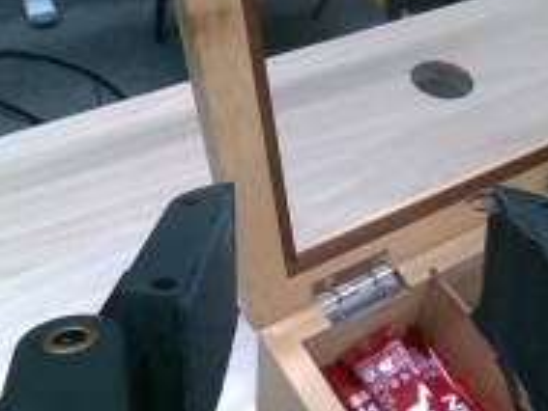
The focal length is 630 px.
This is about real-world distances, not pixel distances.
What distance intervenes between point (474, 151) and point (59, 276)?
8.99 inches

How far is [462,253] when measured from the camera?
27.4cm

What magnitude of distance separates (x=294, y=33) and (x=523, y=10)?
118 millimetres

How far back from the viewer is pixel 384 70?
9.60 inches

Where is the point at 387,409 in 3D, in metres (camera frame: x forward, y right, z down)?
(0.248, 0.045, 0.081)

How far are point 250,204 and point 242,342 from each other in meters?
0.124

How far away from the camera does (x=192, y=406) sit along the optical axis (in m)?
0.077

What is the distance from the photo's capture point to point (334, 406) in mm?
225

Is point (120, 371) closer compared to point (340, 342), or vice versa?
point (120, 371)

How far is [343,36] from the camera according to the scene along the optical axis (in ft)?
0.747

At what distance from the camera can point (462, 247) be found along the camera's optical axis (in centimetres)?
27.7

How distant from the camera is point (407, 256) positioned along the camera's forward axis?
271 mm

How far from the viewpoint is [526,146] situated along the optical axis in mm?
296

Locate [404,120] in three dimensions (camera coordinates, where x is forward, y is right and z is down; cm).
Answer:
(25.7, 5.4, -3.5)

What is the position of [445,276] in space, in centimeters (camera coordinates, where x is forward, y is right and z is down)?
(27.0, 7.5, 3.1)

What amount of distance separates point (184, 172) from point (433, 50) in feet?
0.668

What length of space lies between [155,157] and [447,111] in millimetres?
214

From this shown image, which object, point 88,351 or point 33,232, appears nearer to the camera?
point 88,351

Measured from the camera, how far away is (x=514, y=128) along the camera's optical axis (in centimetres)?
29.0

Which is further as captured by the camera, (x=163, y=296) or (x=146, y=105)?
(x=146, y=105)

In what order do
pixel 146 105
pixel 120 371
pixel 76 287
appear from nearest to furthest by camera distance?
pixel 120 371, pixel 76 287, pixel 146 105

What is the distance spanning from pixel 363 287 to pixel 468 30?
116 millimetres

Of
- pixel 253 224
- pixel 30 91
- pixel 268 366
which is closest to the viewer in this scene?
pixel 253 224
